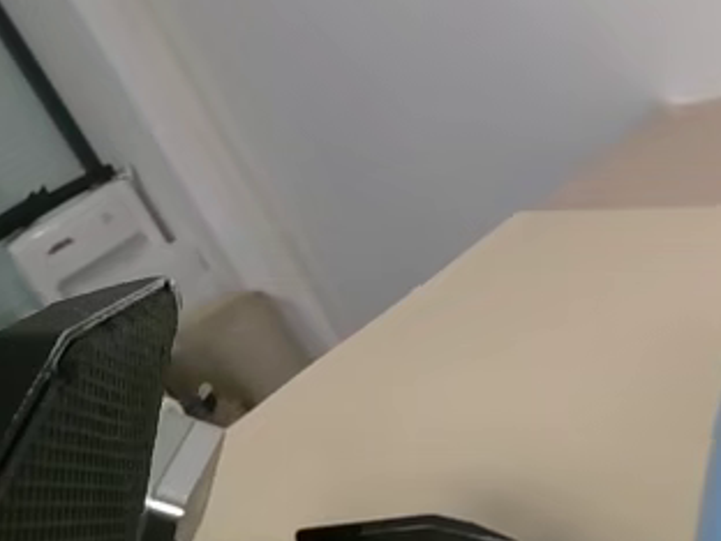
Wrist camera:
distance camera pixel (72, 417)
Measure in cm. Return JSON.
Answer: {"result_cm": 7.4}
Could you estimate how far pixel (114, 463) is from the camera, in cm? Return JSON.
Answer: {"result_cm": 8.3}
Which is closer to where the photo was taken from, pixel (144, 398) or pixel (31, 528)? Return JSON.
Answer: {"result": "pixel (31, 528)"}
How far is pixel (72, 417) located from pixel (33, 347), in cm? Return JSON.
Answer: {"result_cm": 0.6}
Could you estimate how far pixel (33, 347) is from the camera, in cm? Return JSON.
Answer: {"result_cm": 7.5}
